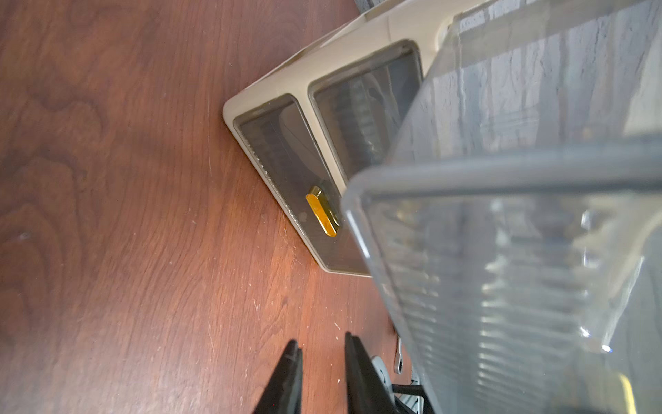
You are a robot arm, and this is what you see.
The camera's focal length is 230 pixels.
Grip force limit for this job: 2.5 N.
Estimate the camera's range to the spot at pixel 168,156. [inches] Leave out the unit. 6.2
Let me know the depth of the gold handle at 322,215. [inches] Leave out the unit. 8.1
How far is the spot at pixel 147,146 located from the gold handle at 322,215 in inches? Leave out the unit. 5.2
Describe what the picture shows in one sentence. A clear plastic container looms in the foreground beside a beige-framed organizer with a shiny yellow-gold item in one compartment, all over a reddish-brown wood-grain surface.
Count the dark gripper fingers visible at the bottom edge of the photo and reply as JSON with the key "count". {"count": 2}
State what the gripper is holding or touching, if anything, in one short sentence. The gripper does not appear to be holding or touching anything.
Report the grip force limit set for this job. 2.5 N
